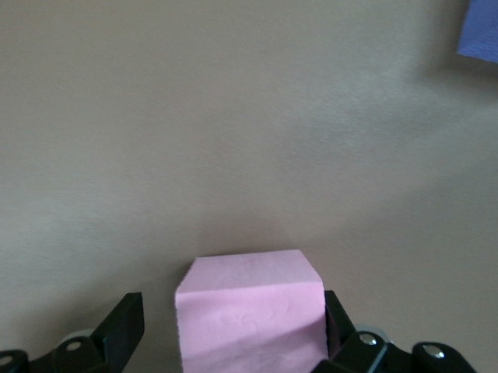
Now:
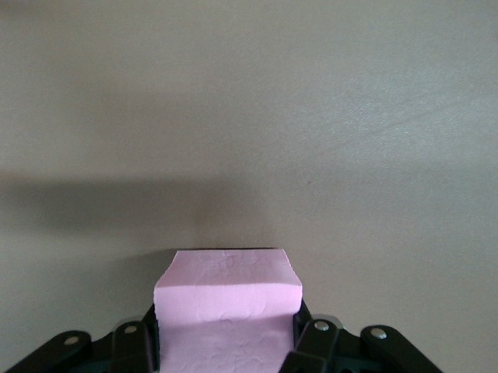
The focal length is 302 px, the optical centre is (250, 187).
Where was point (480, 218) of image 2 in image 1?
[460, 252]
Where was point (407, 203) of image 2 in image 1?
[383, 264]
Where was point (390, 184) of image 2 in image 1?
[360, 253]
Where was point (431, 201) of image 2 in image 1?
[406, 254]
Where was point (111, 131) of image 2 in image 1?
[79, 301]
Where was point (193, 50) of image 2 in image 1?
[128, 199]
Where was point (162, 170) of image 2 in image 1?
hidden
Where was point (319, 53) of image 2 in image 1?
[245, 158]
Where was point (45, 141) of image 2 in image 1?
[19, 333]
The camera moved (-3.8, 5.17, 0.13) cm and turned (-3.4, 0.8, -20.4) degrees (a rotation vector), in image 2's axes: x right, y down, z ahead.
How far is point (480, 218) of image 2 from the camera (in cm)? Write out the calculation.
Match in image 1: (460, 252)
Lens distortion: small
With the camera's turn undone = (460, 252) rotated by (3.4, -0.8, 20.4) degrees = (419, 300)
Disparity in y = 300 - 218 = 82 px
Pixels from centre = 300 - 187 = 113 px
Depth = (focal length * move down - pixels from centre * move ahead) / disparity = (302 * 5.17 - 113 * 0.13) / 82 = (1561.34 - 14.69) / 82 = 1546.65 / 82 = 18.9 cm
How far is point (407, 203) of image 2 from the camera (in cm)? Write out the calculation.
Match in image 1: (383, 264)
Lens distortion: small
With the camera's turn undone = (383, 264) rotated by (3.4, -0.8, 20.4) degrees = (345, 285)
Disparity in y = 285 - 203 = 82 px
Pixels from centre = 285 - 187 = 98 px
Depth = (focal length * move down - pixels from centre * move ahead) / disparity = (302 * 5.17 - 98 * 0.13) / 82 = (1561.34 - 12.74) / 82 = 1548.6 / 82 = 18.9 cm
